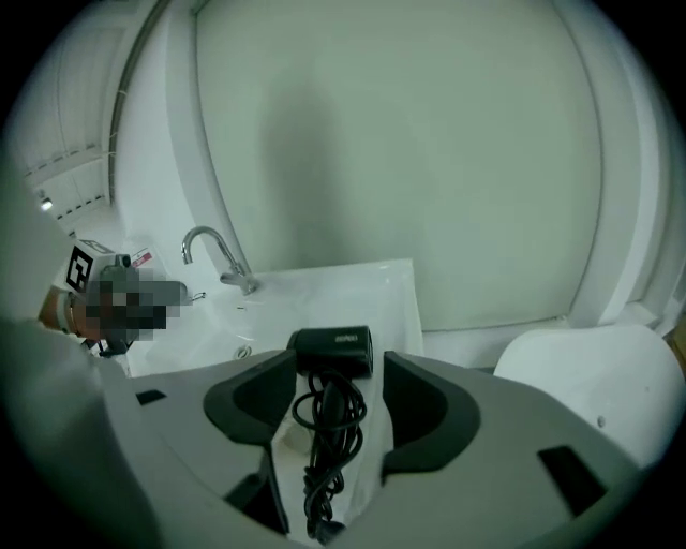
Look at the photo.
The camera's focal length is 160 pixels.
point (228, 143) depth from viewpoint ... 465 mm
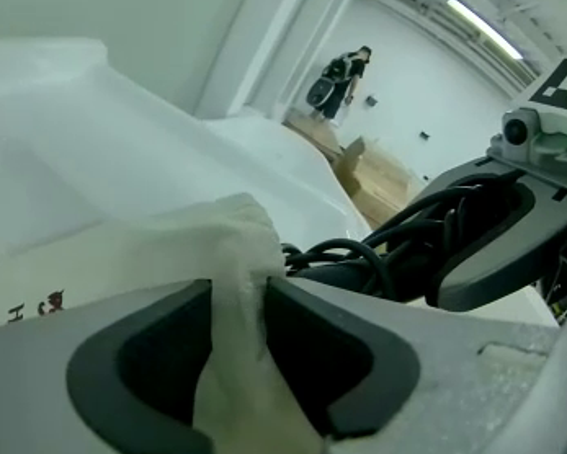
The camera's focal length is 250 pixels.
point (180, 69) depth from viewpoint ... 756 mm
